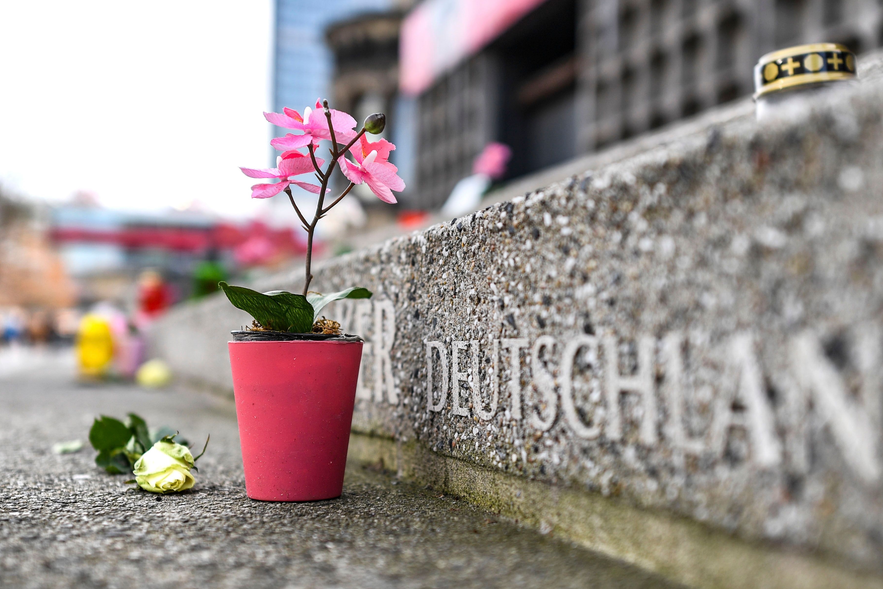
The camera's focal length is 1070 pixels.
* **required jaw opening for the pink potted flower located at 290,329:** 85 mm
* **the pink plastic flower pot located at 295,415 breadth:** 65 mm
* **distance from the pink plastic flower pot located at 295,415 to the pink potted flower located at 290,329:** 50 mm
